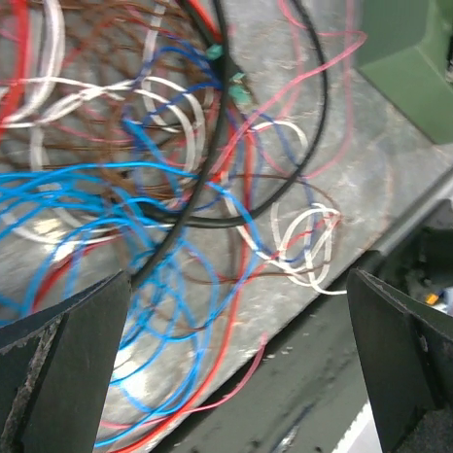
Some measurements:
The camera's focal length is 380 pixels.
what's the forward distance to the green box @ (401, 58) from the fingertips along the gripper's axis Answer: 249 mm
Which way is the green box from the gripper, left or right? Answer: right
